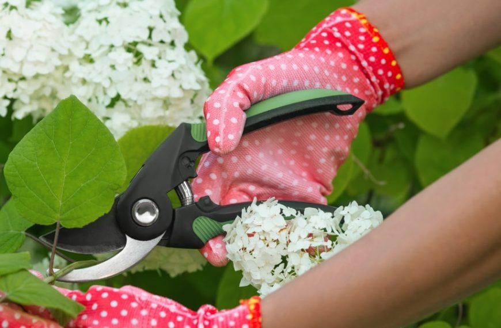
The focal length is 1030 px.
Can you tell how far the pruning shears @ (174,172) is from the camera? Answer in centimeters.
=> 59.0 centimeters
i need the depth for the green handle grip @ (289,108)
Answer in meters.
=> 0.596 meters
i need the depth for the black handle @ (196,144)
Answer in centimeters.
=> 59.3 centimeters
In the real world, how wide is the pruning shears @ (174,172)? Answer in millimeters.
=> 58 millimeters
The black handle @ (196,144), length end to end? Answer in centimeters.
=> 14.4 centimeters
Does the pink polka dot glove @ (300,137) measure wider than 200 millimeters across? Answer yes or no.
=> No
